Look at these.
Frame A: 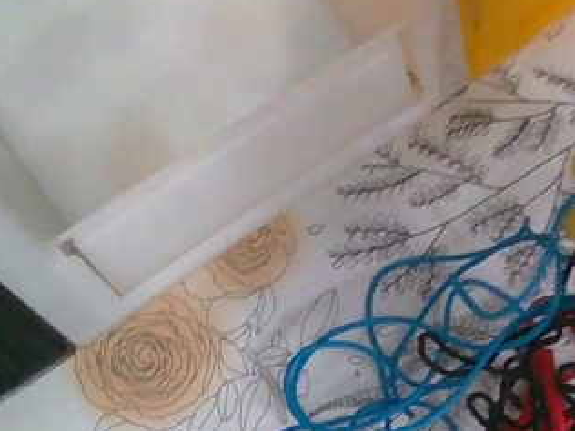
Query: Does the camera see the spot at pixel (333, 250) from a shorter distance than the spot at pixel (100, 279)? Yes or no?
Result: No.
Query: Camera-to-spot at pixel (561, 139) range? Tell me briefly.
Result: Roughly 21.9cm.
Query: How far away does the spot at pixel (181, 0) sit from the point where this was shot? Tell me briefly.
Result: Close to 21.8cm.
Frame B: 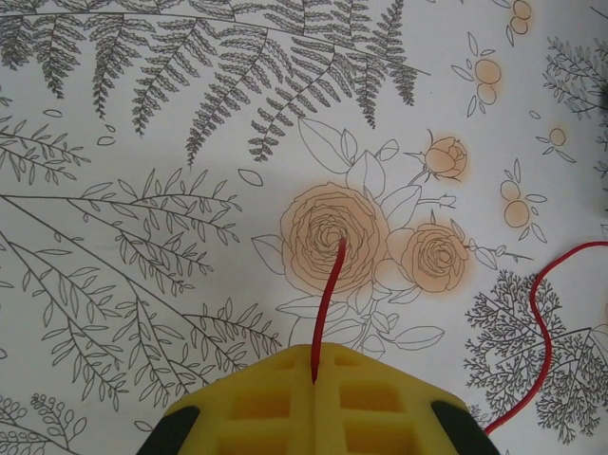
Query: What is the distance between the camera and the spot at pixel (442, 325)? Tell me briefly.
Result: Looks like 13.9cm.
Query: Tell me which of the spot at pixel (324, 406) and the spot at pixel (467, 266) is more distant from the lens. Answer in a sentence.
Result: The more distant is the spot at pixel (467, 266).
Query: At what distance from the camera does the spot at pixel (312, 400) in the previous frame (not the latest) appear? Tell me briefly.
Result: 20.5cm.
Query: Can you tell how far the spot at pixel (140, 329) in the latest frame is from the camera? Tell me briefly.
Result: Roughly 11.3cm.
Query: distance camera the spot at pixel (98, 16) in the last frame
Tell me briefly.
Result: Roughly 11.8cm.
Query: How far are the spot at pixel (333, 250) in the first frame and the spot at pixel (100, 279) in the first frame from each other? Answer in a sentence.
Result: I'd say 7.1cm.
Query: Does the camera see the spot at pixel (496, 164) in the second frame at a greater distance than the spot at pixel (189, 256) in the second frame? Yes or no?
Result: Yes.
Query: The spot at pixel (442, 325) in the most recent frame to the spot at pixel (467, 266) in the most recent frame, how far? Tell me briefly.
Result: Somewhere around 2.5cm.
